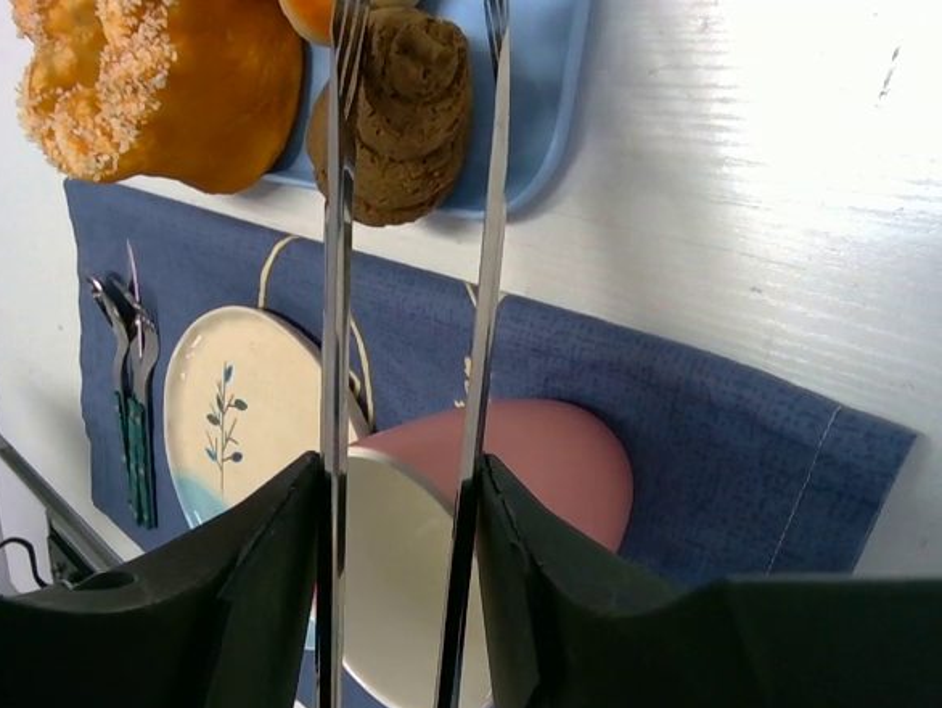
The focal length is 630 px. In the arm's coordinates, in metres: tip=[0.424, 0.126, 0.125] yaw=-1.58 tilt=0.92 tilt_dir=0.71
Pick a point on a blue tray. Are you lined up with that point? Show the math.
Blue tray: pixel (550, 28)
Where the gripper would land if it went straight down: (457, 445)
Gap right in the picture ≈ -0.026 m, after correcting for the viewing angle (in raw pixels, the point is right of the landing spot)
Gap up in the picture ≈ 0.122 m
Picture right, in the arm's axes = (cos(yaw), sin(yaw)) = (cos(-1.58), sin(-1.58)) = (-0.009, -1.000)
Picture up, in the arm's axes = (-sin(yaw), cos(yaw)) = (1.000, -0.009)
Move = gap right * picture right + gap up * picture up = -0.026 * (-0.009, -1.000) + 0.122 * (1.000, -0.009) = (0.122, 0.025) m
Goal = tip + move = (0.424, 0.126) + (0.122, 0.025) = (0.546, 0.151) m
Length of the move = sqrt(0.122^2 + 0.025^2) = 0.125 m
Lined up (within 0.02 m)? 0.125 >= 0.02, so no
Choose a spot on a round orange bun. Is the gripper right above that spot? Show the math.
Round orange bun: pixel (179, 89)
Where the gripper would land if it went straight down: (457, 445)
Gap right in the picture ≈ -0.152 m
Gap up in the picture ≈ 0.109 m
Picture right, in the arm's axes = (cos(yaw), sin(yaw)) = (cos(-1.58), sin(-1.58)) = (-0.009, -1.000)
Picture up, in the arm's axes = (-sin(yaw), cos(yaw)) = (1.000, -0.009)
Move = gap right * picture right + gap up * picture up = -0.152 * (-0.009, -1.000) + 0.109 * (1.000, -0.009) = (0.110, 0.151) m
Goal = tip + move = (0.424, 0.126) + (0.110, 0.151) = (0.534, 0.277) m
Length of the move = sqrt(0.110^2 + 0.151^2) = 0.187 m
Lined up (within 0.02 m)? 0.187 >= 0.02, so no
